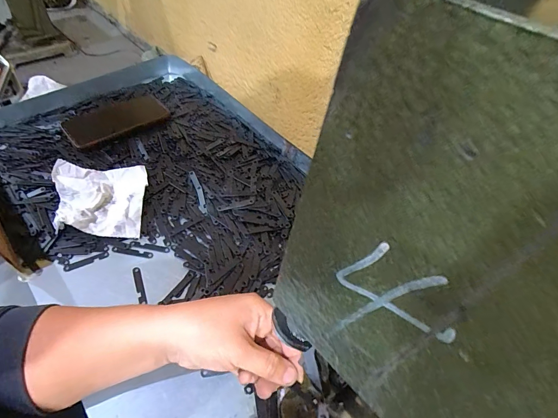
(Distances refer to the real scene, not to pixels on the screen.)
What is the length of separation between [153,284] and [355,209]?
352 millimetres

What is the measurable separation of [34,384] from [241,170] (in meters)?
0.36

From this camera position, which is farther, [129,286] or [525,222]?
[129,286]

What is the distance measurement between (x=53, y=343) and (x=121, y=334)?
0.174ft

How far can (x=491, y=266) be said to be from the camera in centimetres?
6.6

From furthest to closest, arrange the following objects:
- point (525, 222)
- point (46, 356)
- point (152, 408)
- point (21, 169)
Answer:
point (21, 169) → point (152, 408) → point (46, 356) → point (525, 222)

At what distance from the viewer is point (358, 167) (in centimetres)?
7.7

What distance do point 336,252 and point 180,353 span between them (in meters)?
0.22

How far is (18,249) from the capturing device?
375mm

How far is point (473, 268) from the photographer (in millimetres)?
69

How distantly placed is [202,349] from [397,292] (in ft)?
0.69

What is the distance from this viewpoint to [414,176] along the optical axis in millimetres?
68

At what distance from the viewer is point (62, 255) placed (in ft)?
1.26

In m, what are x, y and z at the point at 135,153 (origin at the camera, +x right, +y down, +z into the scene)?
(-0.228, -0.088, 0.508)

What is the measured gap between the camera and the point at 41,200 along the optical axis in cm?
41.8

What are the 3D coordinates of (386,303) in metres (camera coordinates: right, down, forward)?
(0.027, 0.025, 0.092)

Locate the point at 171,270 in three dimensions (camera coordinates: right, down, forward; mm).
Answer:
(-130, 74, 394)

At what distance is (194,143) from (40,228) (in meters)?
0.25

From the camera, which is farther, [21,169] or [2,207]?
[21,169]

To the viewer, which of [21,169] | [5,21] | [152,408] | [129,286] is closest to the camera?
[152,408]

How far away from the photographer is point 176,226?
0.44m

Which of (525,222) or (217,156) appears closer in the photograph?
(525,222)

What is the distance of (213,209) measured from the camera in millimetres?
460
